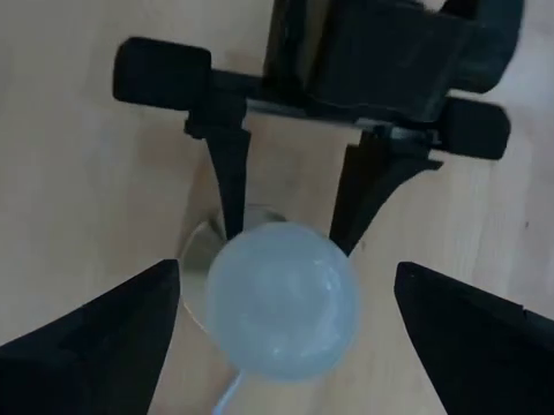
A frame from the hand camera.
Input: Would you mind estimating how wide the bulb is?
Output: 57 mm.
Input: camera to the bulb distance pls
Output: 131 mm.
